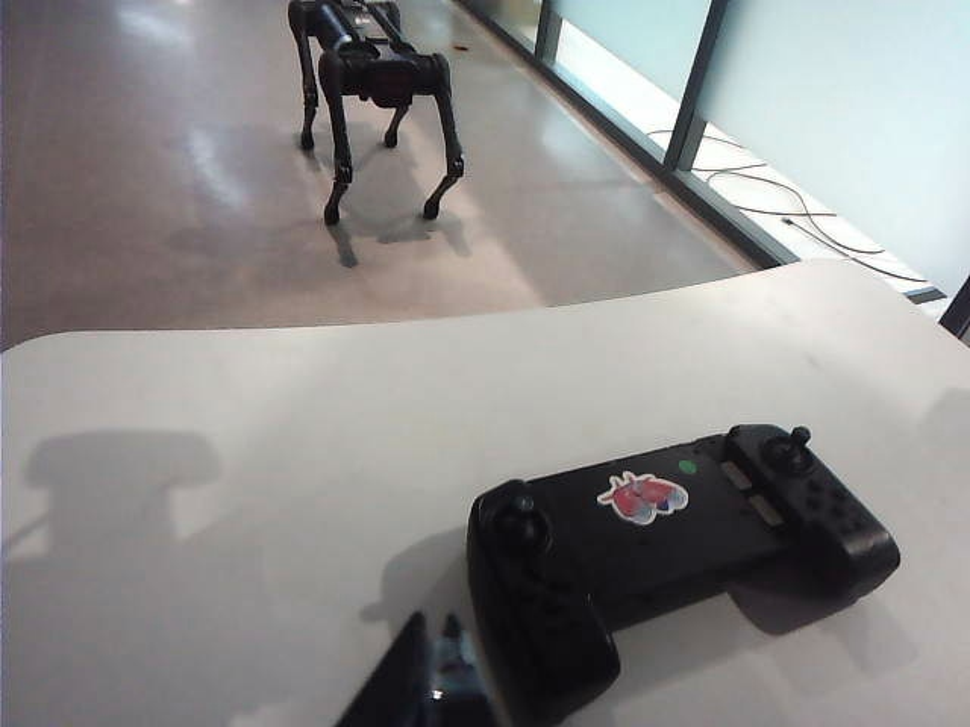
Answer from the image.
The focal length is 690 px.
From the tips of the fingers, how far is it to the reddish sticker at [638, 499]?
=> Close to 11.6 inches.
